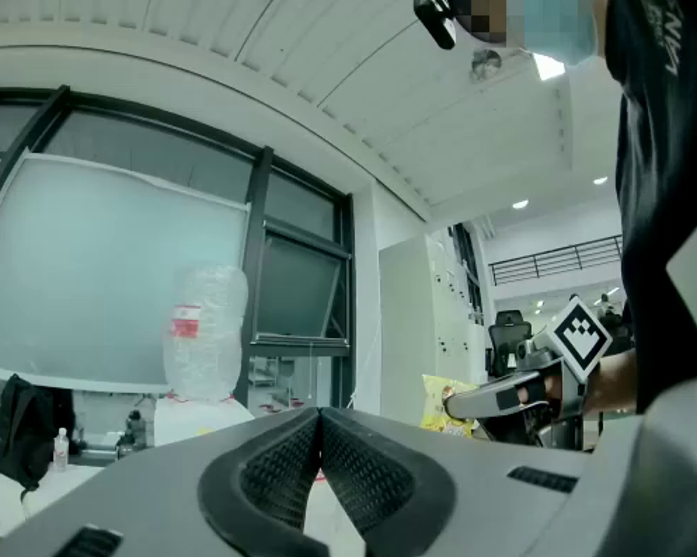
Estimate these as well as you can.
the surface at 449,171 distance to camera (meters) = 2.4
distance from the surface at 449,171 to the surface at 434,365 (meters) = 2.3
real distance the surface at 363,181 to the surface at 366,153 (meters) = 0.3
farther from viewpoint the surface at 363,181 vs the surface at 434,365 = surface at 363,181
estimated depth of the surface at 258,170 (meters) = 1.5
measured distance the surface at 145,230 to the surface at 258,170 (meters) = 1.0
